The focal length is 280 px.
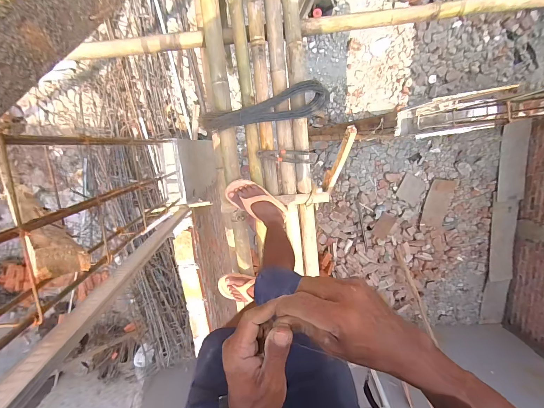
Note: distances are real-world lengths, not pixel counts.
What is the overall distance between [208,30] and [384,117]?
798mm

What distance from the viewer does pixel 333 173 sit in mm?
1977

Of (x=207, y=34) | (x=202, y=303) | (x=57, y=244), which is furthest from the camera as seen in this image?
(x=202, y=303)

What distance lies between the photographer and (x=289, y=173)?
105.0 cm

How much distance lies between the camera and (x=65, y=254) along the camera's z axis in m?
0.338

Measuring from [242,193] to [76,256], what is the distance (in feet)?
2.214

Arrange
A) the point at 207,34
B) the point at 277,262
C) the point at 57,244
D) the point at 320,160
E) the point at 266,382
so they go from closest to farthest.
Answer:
the point at 266,382 → the point at 57,244 → the point at 277,262 → the point at 207,34 → the point at 320,160

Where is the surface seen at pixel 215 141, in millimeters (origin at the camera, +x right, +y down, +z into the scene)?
(-223, -244, 1081)

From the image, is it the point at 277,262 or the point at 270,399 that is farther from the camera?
the point at 277,262

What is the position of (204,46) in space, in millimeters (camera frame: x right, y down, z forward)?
(-235, -548, 962)

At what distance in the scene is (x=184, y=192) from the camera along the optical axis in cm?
110.3

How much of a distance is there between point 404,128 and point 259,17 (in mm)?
697

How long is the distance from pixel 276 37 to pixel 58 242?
89.1 centimetres

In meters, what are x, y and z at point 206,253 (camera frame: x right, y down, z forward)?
(-0.338, 0.253, 1.391)

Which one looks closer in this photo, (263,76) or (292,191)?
(263,76)

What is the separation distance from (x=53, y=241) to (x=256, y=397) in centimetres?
31.1

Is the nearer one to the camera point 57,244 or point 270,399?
point 270,399

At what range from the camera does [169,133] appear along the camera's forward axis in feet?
8.627

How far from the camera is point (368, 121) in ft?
4.839

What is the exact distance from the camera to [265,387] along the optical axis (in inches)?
10.63

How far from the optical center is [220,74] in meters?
0.931

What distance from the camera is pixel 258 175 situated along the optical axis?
3.418 ft

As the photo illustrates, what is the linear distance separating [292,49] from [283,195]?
0.509 m
